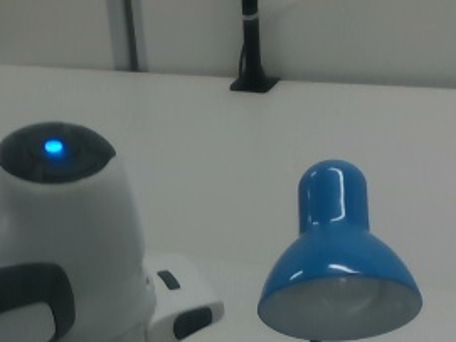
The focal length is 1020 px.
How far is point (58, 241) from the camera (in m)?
0.61
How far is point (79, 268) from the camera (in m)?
0.62
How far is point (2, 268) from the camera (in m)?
0.60
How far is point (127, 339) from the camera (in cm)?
68.1
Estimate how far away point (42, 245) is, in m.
0.61
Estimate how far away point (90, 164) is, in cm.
60.2
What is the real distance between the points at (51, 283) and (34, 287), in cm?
1.1
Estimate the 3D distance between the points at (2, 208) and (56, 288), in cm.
5.9
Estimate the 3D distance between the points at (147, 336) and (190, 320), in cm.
3.8
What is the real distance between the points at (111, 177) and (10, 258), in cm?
7.7
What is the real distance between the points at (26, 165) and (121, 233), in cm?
7.3
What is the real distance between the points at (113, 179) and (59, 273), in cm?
6.6
